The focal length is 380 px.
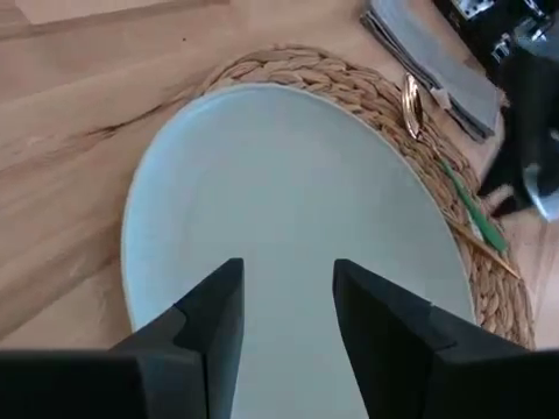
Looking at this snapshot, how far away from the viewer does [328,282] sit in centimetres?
25.0

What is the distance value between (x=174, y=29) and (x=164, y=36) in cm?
1.3

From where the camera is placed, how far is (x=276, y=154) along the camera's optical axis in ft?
0.88

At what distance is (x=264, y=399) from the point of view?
0.20 m

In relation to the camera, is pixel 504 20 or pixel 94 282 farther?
pixel 504 20

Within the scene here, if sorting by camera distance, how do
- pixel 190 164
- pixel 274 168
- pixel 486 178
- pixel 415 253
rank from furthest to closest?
pixel 486 178 → pixel 415 253 → pixel 274 168 → pixel 190 164

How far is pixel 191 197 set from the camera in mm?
217

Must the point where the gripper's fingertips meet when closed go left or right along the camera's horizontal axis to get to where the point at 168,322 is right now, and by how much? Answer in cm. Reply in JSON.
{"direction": "left", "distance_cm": 2.4}

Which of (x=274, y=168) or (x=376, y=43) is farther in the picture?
(x=376, y=43)

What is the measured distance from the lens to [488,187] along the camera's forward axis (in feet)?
1.10

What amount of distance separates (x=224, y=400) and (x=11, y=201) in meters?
0.17

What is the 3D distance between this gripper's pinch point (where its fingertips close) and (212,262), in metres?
0.11

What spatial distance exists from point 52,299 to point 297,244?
142 millimetres

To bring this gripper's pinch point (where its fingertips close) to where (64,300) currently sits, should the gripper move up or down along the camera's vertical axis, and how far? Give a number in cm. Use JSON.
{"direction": "down", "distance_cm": 2.4}

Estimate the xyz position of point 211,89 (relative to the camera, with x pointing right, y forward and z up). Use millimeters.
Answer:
(-51, 279, 90)

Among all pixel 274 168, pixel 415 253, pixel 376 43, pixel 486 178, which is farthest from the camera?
pixel 376 43

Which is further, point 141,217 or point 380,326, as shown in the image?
point 141,217

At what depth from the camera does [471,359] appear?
0.06m

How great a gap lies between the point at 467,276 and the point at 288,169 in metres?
0.20

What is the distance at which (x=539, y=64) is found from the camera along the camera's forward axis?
0.782 ft

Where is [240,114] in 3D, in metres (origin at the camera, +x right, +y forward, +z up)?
(-0.027, 0.259, 0.065)

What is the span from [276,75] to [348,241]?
0.494 ft

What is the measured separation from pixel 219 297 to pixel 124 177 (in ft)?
0.54

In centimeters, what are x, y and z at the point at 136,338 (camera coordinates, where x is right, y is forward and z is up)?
(-2.4, 6.1, -2.1)

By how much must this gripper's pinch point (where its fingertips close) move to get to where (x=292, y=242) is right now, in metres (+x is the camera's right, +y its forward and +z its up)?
(0.004, 0.137, -0.002)

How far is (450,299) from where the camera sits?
0.986 feet

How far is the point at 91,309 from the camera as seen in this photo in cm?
18.1
